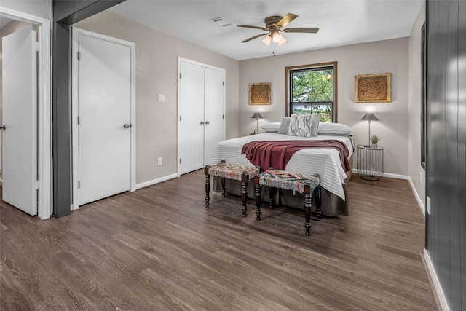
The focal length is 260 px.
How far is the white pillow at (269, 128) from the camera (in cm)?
498.8
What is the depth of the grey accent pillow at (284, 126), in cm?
465.6
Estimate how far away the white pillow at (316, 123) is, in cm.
427.0
